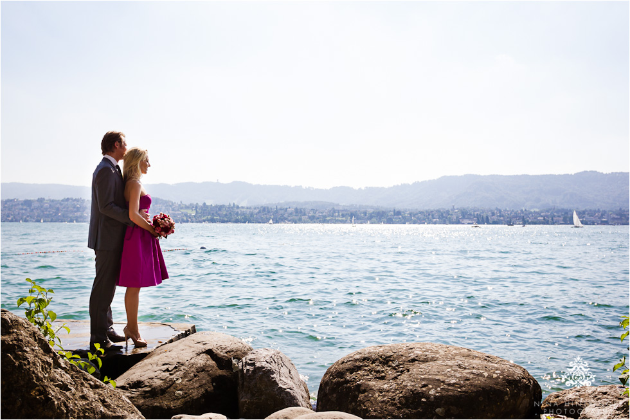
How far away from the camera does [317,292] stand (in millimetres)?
16125

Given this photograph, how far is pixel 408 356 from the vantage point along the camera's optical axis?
5.23 m

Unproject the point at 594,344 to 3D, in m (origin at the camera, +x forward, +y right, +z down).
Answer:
(10.22, 6.68, 3.21)

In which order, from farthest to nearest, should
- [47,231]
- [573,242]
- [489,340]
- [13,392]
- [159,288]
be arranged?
[47,231], [573,242], [159,288], [489,340], [13,392]

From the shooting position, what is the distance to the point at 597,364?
349 inches

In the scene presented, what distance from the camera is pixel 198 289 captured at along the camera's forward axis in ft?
54.5

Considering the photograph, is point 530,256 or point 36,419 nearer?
point 36,419

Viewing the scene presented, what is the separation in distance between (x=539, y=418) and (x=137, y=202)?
5721 millimetres

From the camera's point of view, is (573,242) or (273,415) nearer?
(273,415)

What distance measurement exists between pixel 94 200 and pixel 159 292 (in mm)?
11624

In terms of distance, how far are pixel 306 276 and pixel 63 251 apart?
22704 millimetres

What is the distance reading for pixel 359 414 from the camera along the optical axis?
477 cm

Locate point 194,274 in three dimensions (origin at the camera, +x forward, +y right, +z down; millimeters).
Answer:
(21703, -6110, 3259)

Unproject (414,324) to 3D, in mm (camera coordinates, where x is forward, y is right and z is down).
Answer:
(11547, 2696, 3086)

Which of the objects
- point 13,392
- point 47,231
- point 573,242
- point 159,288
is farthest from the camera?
point 47,231

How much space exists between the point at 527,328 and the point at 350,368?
808cm

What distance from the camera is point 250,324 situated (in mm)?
11117

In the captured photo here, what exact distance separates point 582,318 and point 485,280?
7745mm

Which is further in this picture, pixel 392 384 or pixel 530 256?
pixel 530 256

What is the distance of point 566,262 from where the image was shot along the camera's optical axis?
30.4 meters

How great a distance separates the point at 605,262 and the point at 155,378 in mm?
34764

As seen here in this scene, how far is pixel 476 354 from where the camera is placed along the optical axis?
5.32 meters

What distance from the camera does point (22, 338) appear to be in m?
2.38
